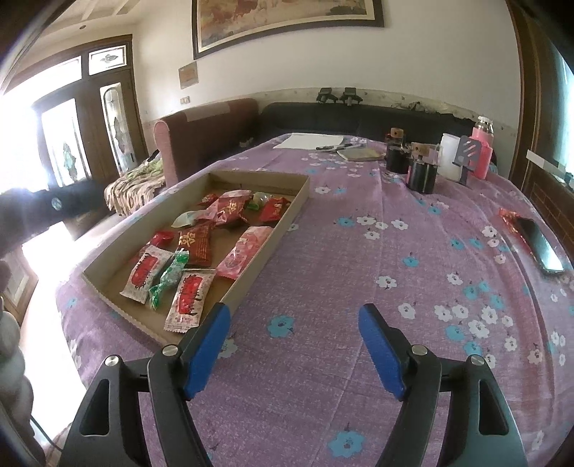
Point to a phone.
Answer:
(541, 244)

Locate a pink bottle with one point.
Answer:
[485,152]

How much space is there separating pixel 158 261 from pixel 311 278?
0.173 meters

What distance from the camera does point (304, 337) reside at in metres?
0.168

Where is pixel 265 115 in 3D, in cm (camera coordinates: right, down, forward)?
(-22.6, -107.7, 158.0)

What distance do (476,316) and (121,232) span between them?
0.511 metres

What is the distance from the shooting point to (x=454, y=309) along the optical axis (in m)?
0.170

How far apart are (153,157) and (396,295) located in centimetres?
284.6

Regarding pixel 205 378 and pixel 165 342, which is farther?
pixel 165 342

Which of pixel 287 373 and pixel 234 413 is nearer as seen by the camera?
pixel 234 413

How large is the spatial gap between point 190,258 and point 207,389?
0.472 ft

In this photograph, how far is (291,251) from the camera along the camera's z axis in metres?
0.253

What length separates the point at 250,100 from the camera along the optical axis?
165.0cm

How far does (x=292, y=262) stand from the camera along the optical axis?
0.782 feet

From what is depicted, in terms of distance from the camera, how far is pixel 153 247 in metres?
0.236

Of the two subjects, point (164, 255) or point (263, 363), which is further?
point (164, 255)

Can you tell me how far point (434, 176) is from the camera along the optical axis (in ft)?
1.102

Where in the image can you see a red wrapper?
(509, 217)

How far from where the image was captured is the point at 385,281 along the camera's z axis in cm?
20.9

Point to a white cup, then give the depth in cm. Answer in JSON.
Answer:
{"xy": [450, 160], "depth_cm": 38.8}

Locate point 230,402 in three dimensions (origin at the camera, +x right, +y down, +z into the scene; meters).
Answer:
(-0.044, 0.110, 0.124)

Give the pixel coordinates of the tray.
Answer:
[283, 230]
